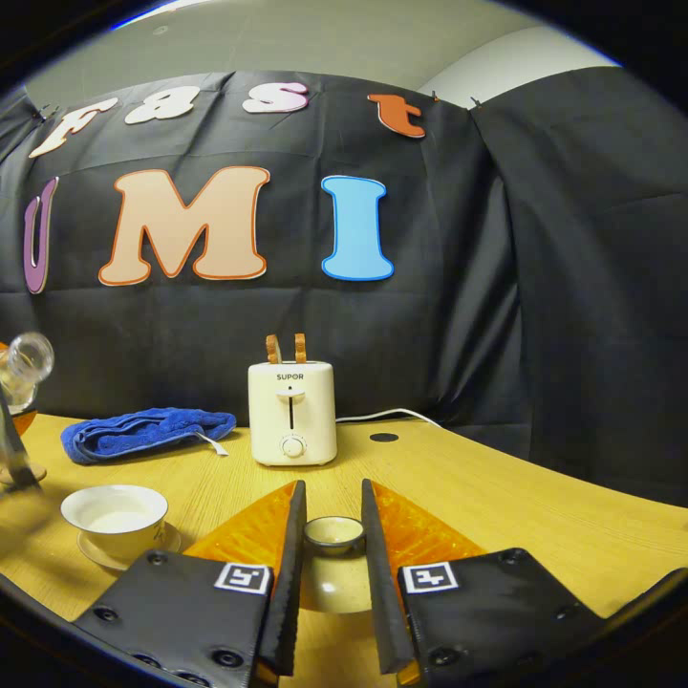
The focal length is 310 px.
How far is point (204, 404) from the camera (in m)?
0.645
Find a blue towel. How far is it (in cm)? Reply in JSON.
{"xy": [100, 440], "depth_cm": 36.4}
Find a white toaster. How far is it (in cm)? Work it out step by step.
Position in the image: (291, 399)
Edge pixels: (249, 415), (333, 412)
Apparent size = √((333 - 249)² + (415 - 412)²) = 84 px
True size ≈ 12.7 cm
Distance from the camera = focal length · true size / apparent size = 310 · 12.7 / 84 = 46.9 cm
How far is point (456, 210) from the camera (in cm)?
69.7
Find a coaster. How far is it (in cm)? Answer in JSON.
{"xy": [172, 543], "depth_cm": 18.1}
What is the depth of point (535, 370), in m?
0.636
